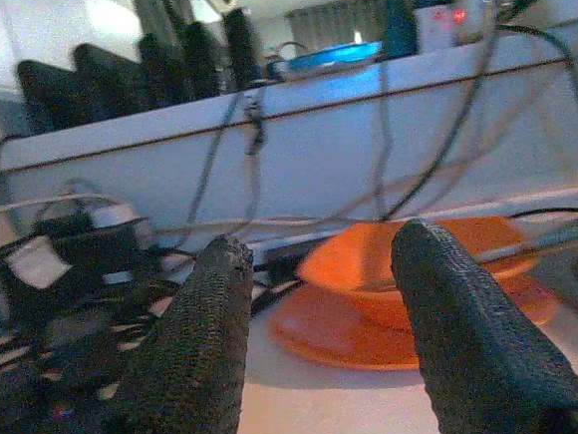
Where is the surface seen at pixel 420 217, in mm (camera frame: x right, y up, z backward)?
(177, -1, -547)

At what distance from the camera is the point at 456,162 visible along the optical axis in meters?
0.524

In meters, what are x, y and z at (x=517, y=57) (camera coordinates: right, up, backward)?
(0.268, 0.187, -0.473)

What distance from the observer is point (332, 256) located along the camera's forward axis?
0.403 m

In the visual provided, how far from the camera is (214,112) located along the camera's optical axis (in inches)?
20.05

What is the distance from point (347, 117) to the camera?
51.3cm

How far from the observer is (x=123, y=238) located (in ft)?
1.593

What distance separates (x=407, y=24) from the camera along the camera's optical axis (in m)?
0.550

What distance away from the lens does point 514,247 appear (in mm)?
309

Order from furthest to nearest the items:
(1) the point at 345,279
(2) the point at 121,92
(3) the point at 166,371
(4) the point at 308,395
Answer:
(2) the point at 121,92 → (1) the point at 345,279 → (4) the point at 308,395 → (3) the point at 166,371

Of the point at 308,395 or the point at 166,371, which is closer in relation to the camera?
the point at 166,371

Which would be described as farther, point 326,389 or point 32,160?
point 32,160

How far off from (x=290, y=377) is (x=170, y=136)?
0.348 meters

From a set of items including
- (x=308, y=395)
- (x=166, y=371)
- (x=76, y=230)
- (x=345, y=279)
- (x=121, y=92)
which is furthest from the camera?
(x=121, y=92)

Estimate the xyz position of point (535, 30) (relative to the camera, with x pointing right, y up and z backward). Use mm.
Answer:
(284, 214, -465)

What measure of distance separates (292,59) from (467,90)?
21.6 centimetres

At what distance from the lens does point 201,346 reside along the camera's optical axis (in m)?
0.065

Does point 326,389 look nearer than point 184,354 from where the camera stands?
No

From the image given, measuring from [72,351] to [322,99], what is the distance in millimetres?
376

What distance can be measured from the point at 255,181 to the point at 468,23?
0.335 m

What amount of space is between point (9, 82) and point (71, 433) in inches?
22.46

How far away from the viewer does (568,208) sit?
20.50 inches

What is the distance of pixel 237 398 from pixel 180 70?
1.950 feet
